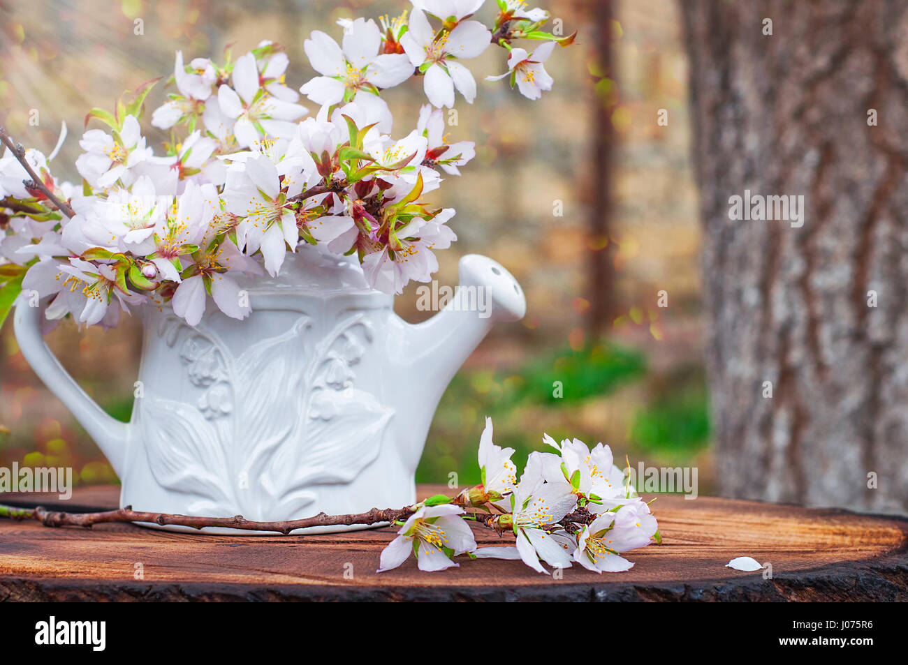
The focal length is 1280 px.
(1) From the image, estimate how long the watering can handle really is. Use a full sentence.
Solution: Measured along its longest side, the watering can handle is about 7.6cm.
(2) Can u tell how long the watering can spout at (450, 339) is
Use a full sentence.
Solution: Based on the photo, the length of the watering can spout at (450, 339) is estimated at 7.1cm.
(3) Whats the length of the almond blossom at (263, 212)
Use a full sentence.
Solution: Measured end to end, the almond blossom at (263, 212) is approximately 4.2cm.
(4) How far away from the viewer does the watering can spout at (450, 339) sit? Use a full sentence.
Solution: Along the camera's viewing axis, the watering can spout at (450, 339) is 51.0cm out.
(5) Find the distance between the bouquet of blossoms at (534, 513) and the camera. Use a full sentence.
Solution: The bouquet of blossoms at (534, 513) has a depth from the camera of 44.2cm.
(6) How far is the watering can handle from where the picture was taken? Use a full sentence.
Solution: From where the picture was taken, the watering can handle is about 52.4cm away.
